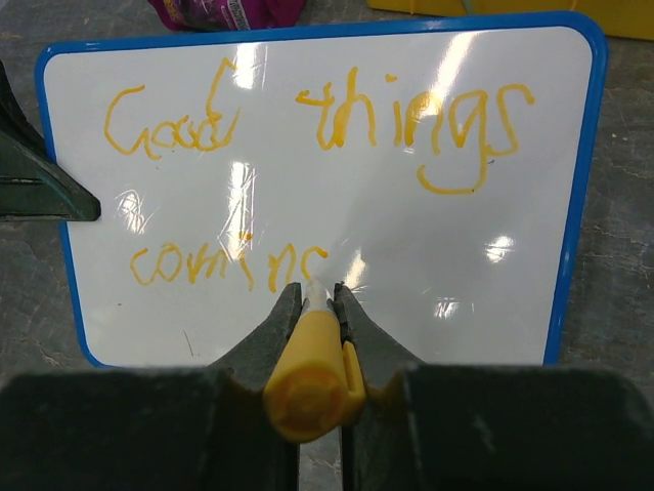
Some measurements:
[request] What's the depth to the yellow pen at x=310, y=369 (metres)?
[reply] 0.068
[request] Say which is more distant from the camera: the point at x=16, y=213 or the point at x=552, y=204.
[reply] point at x=16, y=213
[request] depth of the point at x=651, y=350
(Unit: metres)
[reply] 0.241
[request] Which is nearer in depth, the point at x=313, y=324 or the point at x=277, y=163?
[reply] point at x=313, y=324
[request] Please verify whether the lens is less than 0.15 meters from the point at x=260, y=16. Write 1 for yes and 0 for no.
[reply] 0
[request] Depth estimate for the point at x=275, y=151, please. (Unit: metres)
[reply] 0.207
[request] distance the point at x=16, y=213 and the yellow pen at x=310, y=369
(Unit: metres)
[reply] 0.254
